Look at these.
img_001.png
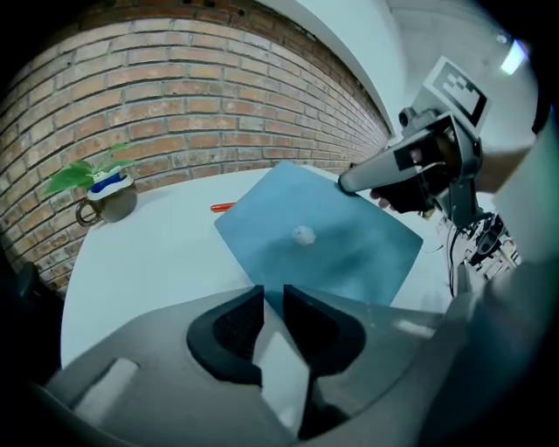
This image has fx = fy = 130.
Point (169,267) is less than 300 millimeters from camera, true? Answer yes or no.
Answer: Yes
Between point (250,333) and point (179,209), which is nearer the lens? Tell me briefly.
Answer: Point (250,333) is in front.
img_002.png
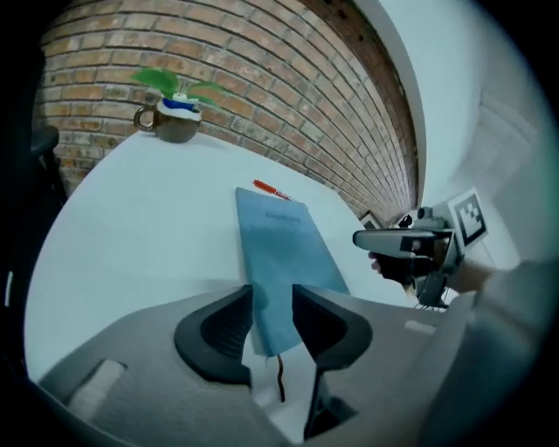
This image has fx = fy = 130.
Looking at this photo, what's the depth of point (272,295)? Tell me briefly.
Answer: 124 millimeters from the camera.
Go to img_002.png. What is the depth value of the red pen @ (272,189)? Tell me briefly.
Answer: Close to 270 millimeters.
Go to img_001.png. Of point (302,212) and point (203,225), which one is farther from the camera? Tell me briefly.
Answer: That would be point (203,225).
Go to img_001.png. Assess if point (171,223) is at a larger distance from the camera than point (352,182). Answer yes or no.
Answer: Yes
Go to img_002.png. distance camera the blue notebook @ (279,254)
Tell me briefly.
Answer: The blue notebook @ (279,254) sits about 163 millimeters away.
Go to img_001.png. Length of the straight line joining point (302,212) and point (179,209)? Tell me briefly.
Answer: Approximately 220 millimeters.
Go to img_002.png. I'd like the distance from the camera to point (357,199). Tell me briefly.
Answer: Close to 1026 millimeters.
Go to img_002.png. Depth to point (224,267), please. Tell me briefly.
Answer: That's 123 millimeters.
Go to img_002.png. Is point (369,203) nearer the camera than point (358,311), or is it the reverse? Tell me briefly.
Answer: That's point (358,311).
